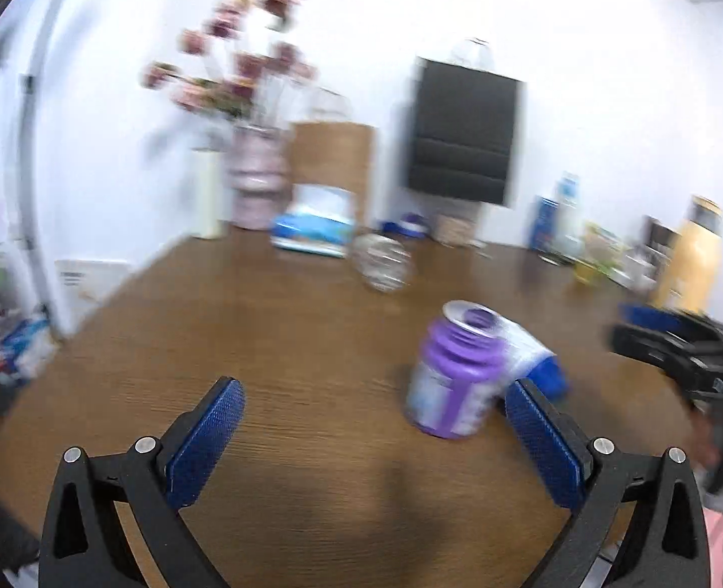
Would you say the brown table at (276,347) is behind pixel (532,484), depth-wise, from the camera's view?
Yes

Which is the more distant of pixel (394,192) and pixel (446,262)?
pixel (394,192)

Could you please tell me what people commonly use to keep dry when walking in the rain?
An umbrella or a raincoat.

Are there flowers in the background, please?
Yes, there are.

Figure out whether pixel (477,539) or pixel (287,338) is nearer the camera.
pixel (477,539)

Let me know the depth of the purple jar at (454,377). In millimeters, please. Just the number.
202

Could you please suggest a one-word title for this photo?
Tabletop

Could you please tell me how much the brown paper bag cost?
I'm afraid I can't tell its price from the photo.

